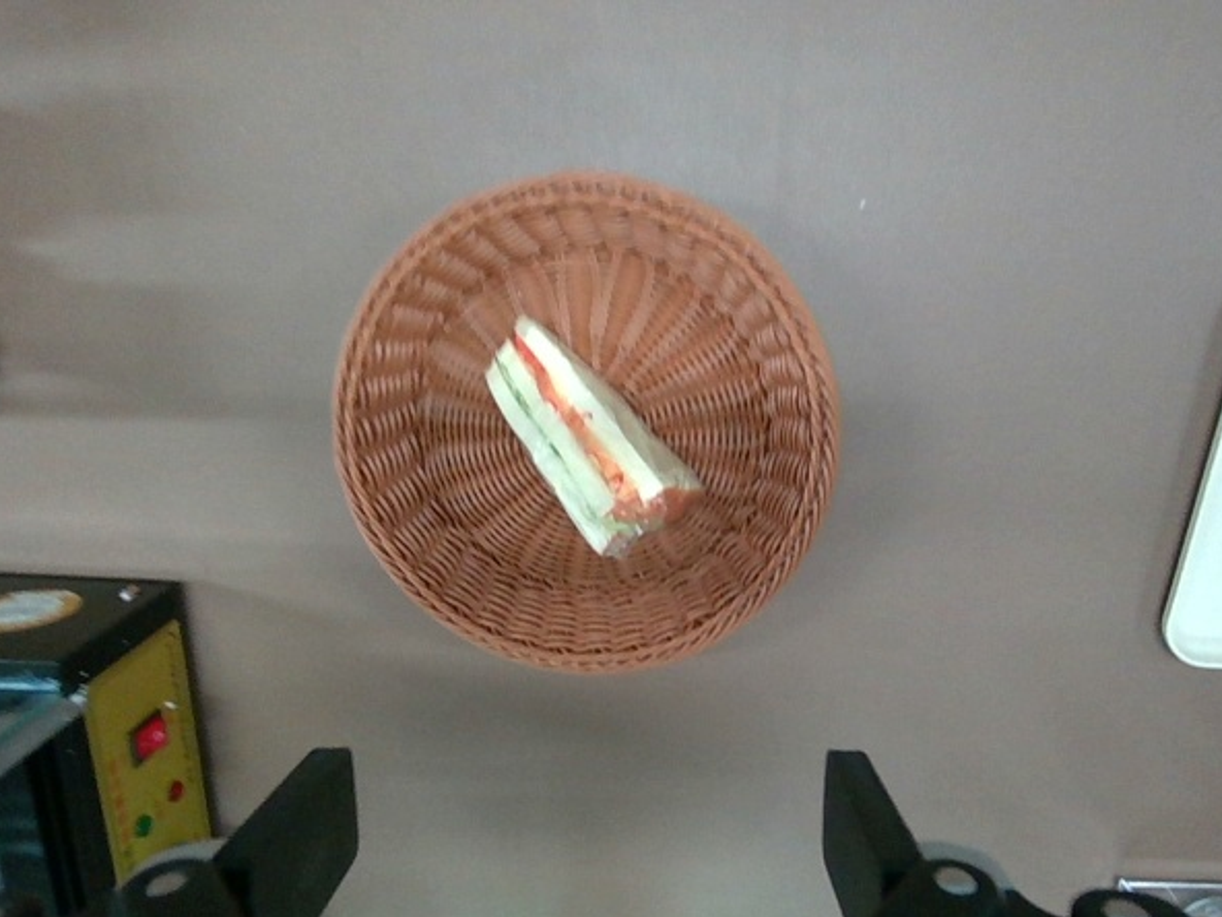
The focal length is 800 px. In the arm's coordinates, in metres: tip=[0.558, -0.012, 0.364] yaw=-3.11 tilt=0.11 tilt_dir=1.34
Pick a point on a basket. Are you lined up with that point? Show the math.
Basket: at (401, 517)
Going straight down, the gripper lands at: (642, 478)
Offset right in the picture ~ -0.155 m
Offset up in the picture ~ -0.045 m
Picture right, in the arm's axes = (cos(yaw), sin(yaw)) = (cos(-3.11), sin(-3.11)) = (-1.000, -0.032)
Picture up, in the arm's axes = (-sin(yaw), cos(yaw)) = (0.032, -1.000)
Move = offset right * picture right + offset up * picture up = -0.155 * (-1.000, -0.032) + (-0.045) * (0.032, -1.000) = (0.154, 0.050) m
Target = tip + move = (0.558, -0.012) + (0.154, 0.050) = (0.712, 0.038) m
Distance to move = sqrt(0.154**2 + 0.050**2) = 0.162 m
Lined up (within 0.02 m)? 0.162 >= 0.02, so no
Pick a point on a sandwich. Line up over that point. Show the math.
Sandwich: at (589, 438)
Going straight down, the gripper lands at: (642, 478)
Offset right in the picture ~ -0.029 m
Offset up in the picture ~ 0.015 m
Picture right, in the arm's axes = (cos(yaw), sin(yaw)) = (cos(-3.11), sin(-3.11)) = (-1.000, -0.032)
Picture up, in the arm's axes = (-sin(yaw), cos(yaw)) = (0.032, -1.000)
Move = offset right * picture right + offset up * picture up = -0.029 * (-1.000, -0.032) + 0.015 * (0.032, -1.000) = (0.029, -0.014) m
Target = tip + move = (0.558, -0.012) + (0.029, -0.014) = (0.587, -0.026) m
Distance to move = sqrt(0.029**2 + (-0.014)**2) = 0.032 m
Already lined up (within 0.02 m)? 0.032 >= 0.02, so no
